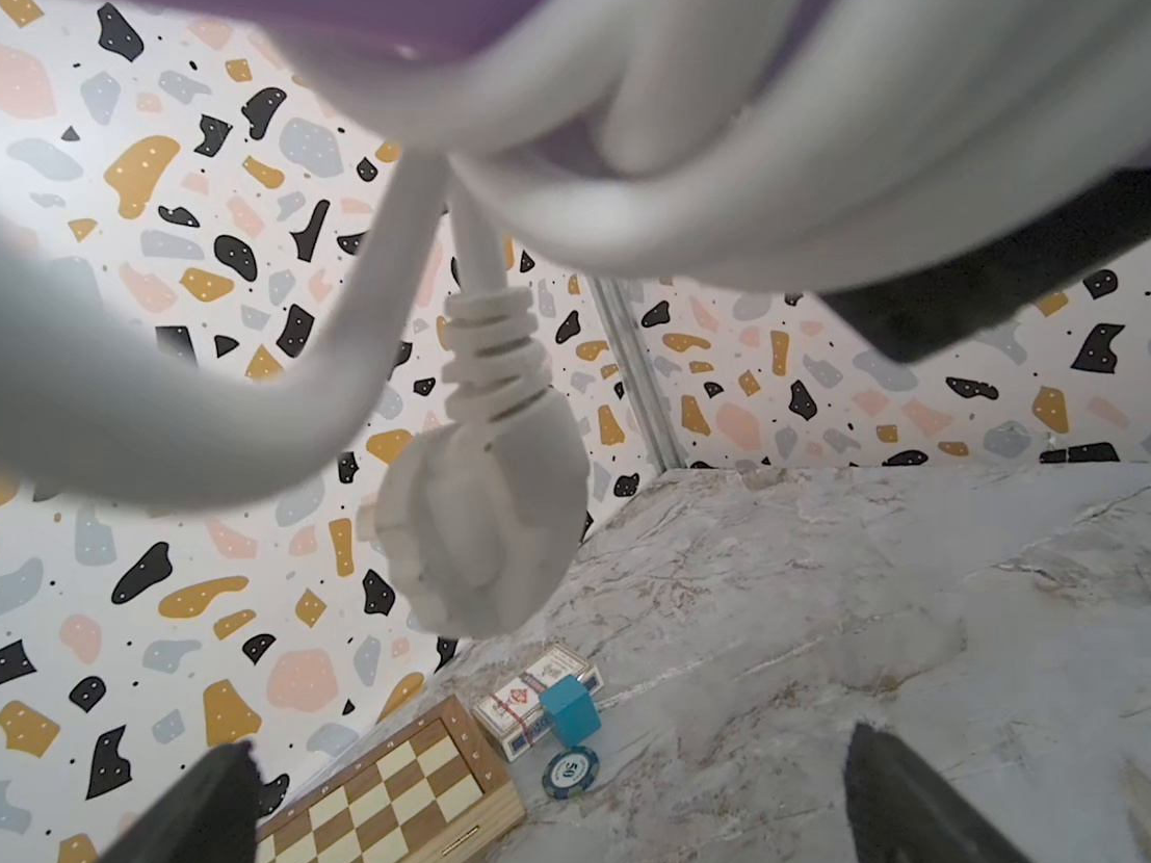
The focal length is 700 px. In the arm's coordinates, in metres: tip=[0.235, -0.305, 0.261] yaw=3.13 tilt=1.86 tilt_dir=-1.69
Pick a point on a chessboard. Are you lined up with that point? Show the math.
Chessboard: at (419, 804)
Going straight down, the gripper lands: below the image
Gap right in the image: about -0.175 m
Gap up in the image: about 0.314 m
Image right, in the arm's axes = (cos(yaw), sin(yaw)) = (cos(3.13), sin(3.13)) = (-1.000, 0.012)
Image up, in the arm's axes = (-sin(yaw), cos(yaw)) = (-0.012, -1.000)
Move = gap right * image right + gap up * image up = -0.175 * (-1.000, 0.012) + 0.314 * (-0.012, -1.000) = (0.171, -0.316) m
Target = tip + move = (0.235, -0.305) + (0.171, -0.316) = (0.406, -0.621) m
Length of the move = sqrt(0.171^2 + (-0.316)^2) = 0.359 m
Lined up (within 0.02 m)? 0.359 >= 0.02, so no
